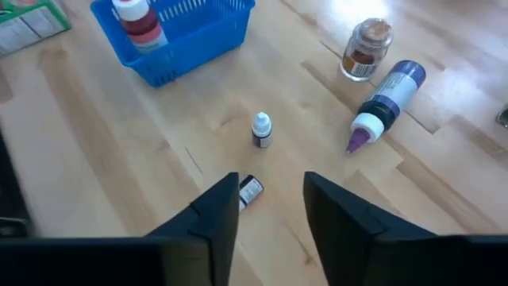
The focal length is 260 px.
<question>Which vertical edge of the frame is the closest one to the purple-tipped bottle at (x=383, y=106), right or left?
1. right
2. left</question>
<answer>1.</answer>
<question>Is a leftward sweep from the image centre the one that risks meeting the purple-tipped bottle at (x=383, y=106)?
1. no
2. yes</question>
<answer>1.</answer>
